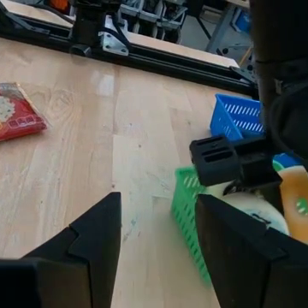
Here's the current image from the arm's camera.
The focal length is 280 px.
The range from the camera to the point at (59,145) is 33 centimetres.
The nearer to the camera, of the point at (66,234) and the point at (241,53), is the point at (66,234).
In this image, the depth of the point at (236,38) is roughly 362 centimetres.
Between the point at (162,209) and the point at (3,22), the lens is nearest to the point at (162,209).
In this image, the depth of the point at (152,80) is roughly 52 centimetres.
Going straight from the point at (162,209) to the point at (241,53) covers 341 centimetres.
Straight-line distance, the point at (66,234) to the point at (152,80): 48 centimetres.
